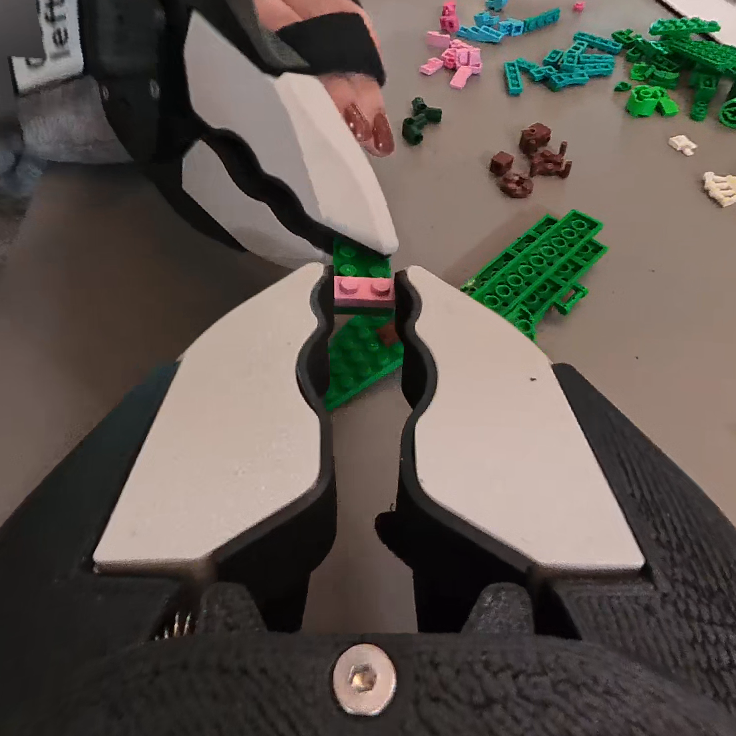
<question>Seen from the camera, which is farther off, the surface at (236,614) or the surface at (290,600)? Answer in a sentence.</question>
<answer>The surface at (290,600) is the farther one.</answer>
<question>What's the distance to the surface at (239,114) from the camera position? Tell me briefly.</question>
<answer>15.0 cm.</answer>
<question>depth from camera for the surface at (110,151)
Answer in a sentence.</question>
<answer>It's 27.5 cm away.</answer>
